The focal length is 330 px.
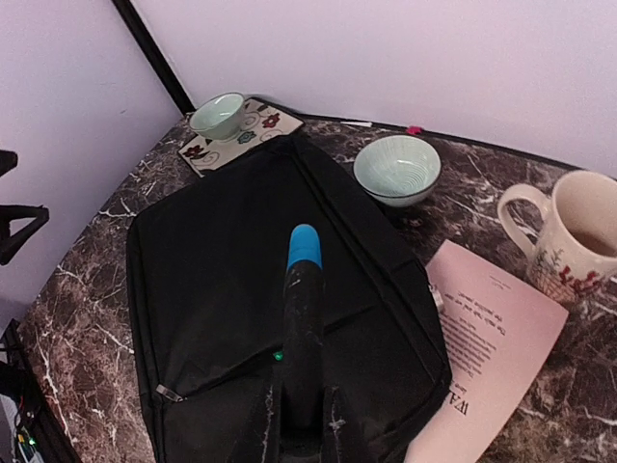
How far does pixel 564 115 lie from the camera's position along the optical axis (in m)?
0.342

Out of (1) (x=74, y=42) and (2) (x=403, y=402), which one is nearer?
(2) (x=403, y=402)

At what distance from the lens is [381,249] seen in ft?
1.038

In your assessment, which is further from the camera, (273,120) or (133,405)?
(273,120)

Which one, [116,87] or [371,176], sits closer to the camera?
[371,176]

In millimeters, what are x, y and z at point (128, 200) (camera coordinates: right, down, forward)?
(-371, -70, 652)

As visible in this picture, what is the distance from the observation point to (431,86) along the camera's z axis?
447 mm

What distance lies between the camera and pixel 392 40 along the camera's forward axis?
41.7cm

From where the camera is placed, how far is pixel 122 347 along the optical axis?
427mm

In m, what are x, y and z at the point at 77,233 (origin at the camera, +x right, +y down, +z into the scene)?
(-0.544, 0.004, 0.686)

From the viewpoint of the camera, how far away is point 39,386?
429 mm

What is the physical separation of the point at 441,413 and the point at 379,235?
181mm

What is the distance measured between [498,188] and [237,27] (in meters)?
0.532

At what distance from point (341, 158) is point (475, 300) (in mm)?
312

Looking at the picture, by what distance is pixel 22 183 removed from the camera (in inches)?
21.34

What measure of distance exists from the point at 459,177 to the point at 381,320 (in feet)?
0.870

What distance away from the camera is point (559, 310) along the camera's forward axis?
24.0 centimetres
